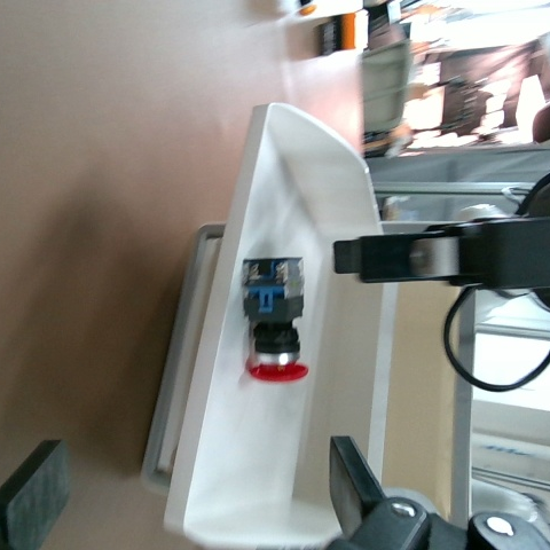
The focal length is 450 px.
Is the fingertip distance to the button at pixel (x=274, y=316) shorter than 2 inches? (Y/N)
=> N
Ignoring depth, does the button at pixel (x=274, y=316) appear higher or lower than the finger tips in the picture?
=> higher
